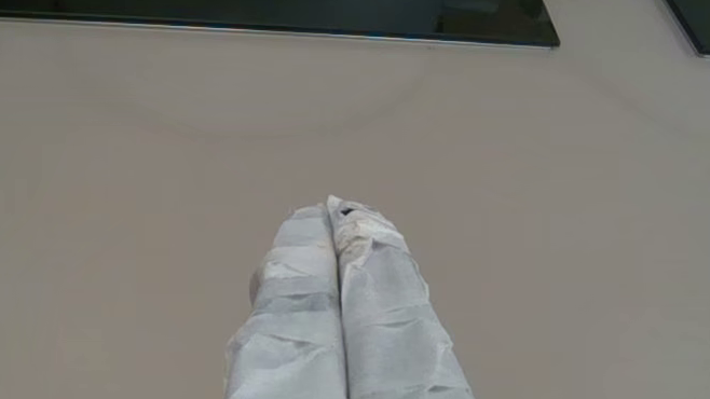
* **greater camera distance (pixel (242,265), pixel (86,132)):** pixel (86,132)
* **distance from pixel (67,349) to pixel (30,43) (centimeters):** 19.7
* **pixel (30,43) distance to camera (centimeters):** 36.5
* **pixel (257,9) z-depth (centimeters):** 40.5
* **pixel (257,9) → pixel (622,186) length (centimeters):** 21.8
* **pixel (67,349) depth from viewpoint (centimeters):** 24.6
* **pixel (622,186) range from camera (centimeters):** 34.0
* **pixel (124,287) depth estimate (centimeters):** 26.8
